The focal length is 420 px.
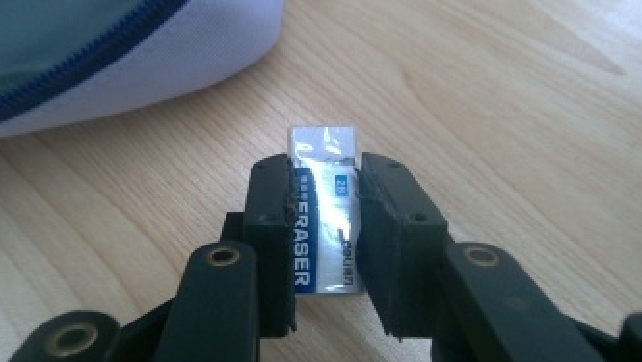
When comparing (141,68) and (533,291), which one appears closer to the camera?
(533,291)

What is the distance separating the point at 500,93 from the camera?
0.147m

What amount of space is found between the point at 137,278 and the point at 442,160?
10.0cm

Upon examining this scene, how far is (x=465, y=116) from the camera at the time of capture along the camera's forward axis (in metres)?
0.143

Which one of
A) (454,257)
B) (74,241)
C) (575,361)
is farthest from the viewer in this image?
(74,241)

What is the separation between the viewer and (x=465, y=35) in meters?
0.154

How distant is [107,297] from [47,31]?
91 mm

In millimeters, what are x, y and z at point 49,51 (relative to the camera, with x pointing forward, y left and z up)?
(128, 89, 42)

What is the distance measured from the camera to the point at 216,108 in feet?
0.453

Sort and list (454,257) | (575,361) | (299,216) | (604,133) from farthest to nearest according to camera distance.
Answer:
(604,133) > (299,216) > (454,257) > (575,361)

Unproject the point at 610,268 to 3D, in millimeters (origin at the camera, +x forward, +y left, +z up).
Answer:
(129, -84, -25)

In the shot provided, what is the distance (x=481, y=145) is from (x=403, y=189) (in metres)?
0.065

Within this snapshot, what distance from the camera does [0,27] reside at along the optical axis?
0.131 meters

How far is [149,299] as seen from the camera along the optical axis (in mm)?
116

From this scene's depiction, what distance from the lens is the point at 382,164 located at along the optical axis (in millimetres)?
98

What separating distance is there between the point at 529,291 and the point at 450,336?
0.015 meters

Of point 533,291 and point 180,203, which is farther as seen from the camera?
point 180,203

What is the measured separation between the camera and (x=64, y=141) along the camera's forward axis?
130 mm

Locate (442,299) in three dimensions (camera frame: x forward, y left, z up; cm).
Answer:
(7.5, -2.1, -2.1)

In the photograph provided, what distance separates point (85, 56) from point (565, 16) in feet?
0.538

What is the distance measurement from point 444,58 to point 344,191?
0.080 meters

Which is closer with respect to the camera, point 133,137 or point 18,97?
point 18,97

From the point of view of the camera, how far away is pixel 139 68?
3.91 inches
